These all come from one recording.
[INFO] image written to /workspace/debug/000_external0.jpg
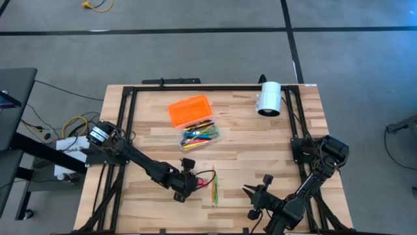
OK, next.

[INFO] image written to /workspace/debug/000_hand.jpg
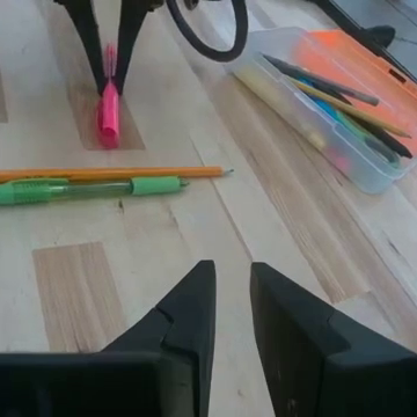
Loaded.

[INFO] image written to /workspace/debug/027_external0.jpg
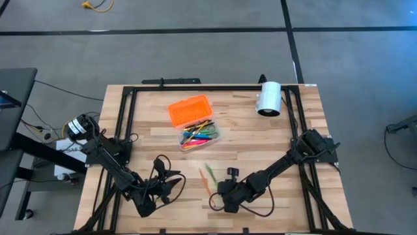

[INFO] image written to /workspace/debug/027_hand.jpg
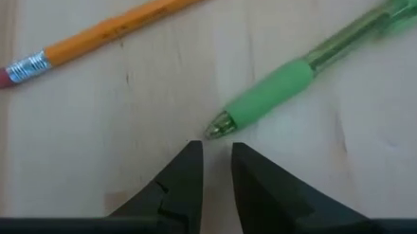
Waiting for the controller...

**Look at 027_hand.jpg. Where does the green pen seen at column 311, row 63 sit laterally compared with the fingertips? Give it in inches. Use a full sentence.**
Measured sideways from the fingers, the position of the green pen seen at column 311, row 63 is 1.4 inches right.

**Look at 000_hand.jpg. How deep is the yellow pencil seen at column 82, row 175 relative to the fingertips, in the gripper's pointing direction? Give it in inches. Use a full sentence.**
Along where the gripper points, the separation between its tips and the yellow pencil seen at column 82, row 175 is 5.2 inches.

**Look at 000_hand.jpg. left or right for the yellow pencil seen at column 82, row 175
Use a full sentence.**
Relative to the gripper, the yellow pencil seen at column 82, row 175 is on the left.

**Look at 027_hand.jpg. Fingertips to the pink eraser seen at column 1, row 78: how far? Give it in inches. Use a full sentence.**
The separation between the fingertips and the pink eraser seen at column 1, row 78 measures 3.2 inches.

